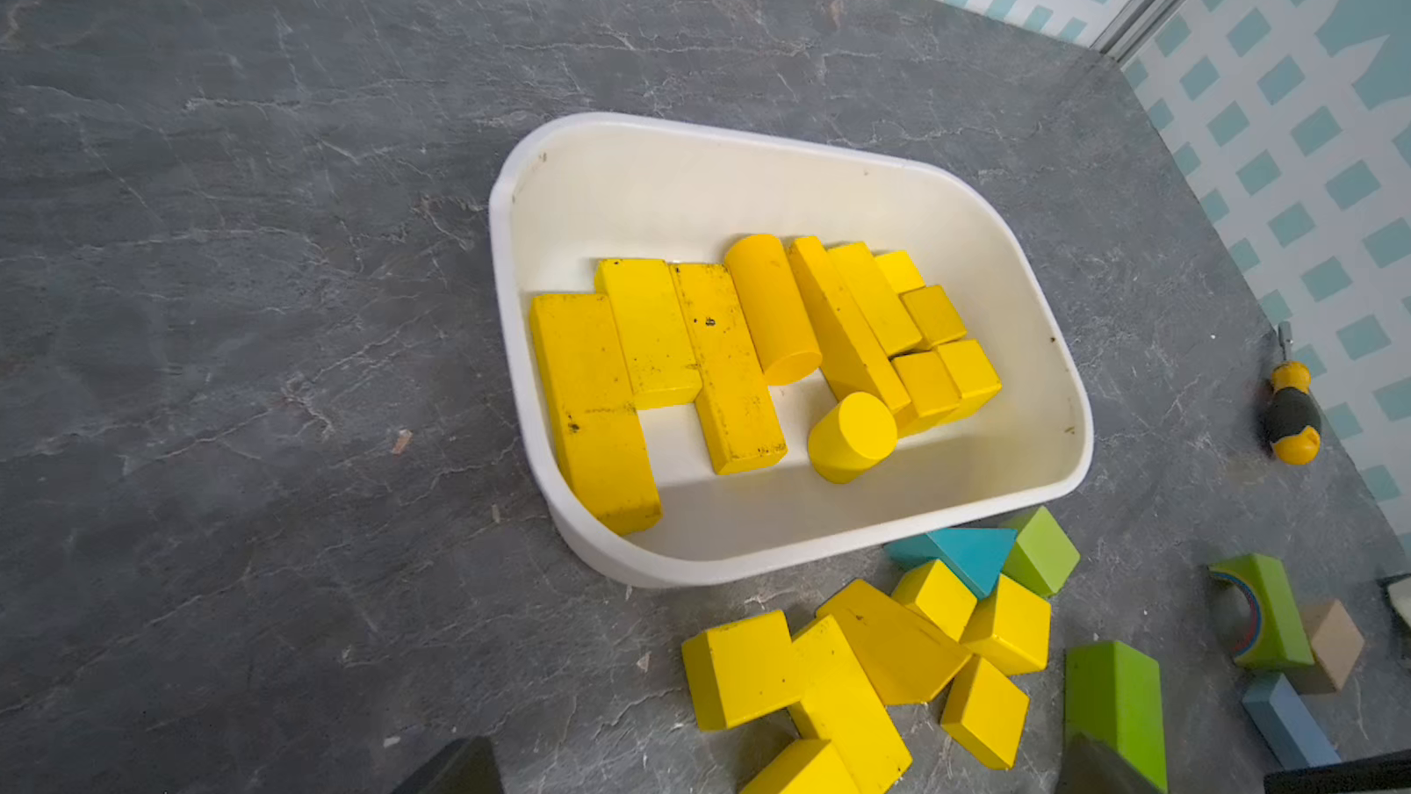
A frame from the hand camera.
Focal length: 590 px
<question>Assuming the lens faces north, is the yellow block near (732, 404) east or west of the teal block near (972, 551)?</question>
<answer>West.</answer>
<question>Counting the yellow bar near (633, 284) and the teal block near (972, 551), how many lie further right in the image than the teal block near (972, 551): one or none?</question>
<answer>None.</answer>
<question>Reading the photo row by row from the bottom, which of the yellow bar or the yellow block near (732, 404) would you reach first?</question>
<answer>The yellow block.</answer>
